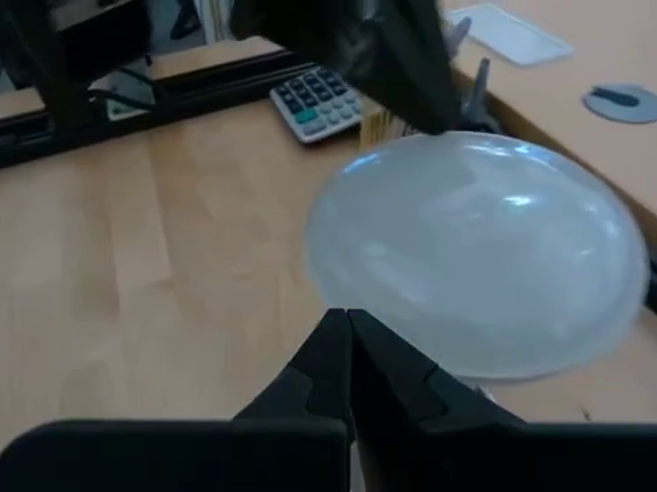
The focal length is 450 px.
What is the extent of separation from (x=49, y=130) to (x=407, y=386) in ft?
1.707

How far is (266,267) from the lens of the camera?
347 mm

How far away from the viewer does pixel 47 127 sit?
0.468m

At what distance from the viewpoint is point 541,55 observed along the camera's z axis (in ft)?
1.805

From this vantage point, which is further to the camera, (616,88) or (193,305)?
(616,88)

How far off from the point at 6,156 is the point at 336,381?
20.39 inches

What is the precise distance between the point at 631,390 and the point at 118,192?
43.1cm

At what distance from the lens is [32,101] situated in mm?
521

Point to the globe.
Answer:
(490,246)

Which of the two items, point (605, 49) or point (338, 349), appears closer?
point (338, 349)

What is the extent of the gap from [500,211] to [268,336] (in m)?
0.200

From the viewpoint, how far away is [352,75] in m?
0.143

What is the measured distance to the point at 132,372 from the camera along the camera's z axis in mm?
290

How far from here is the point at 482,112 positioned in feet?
1.430

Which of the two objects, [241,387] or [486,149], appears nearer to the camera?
[486,149]

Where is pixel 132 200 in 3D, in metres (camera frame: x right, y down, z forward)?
(-0.185, -0.043, 0.408)

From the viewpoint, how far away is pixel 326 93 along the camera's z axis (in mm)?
478

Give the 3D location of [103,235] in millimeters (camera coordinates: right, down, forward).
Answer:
(-197, -9, 377)
